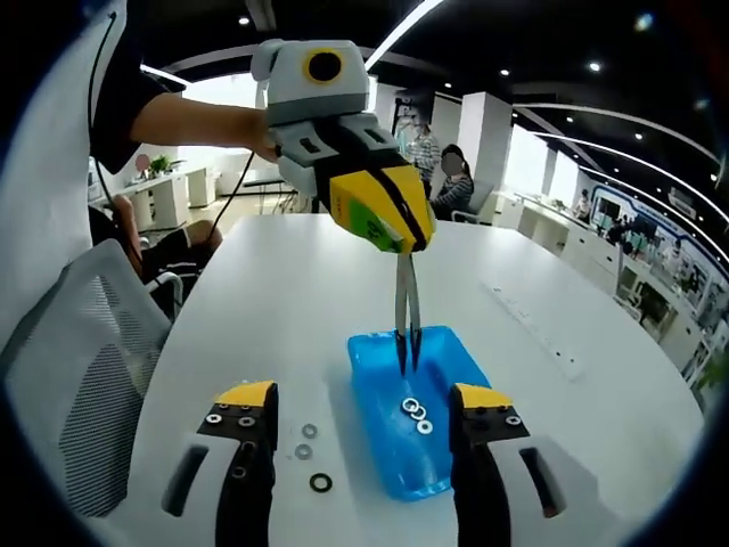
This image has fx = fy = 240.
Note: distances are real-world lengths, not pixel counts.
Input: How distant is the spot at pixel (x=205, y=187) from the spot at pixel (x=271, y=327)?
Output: 13.1 feet
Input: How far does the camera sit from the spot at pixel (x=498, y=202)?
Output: 13.3 feet
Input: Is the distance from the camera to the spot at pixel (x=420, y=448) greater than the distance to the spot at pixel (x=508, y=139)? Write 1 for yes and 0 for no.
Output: 0
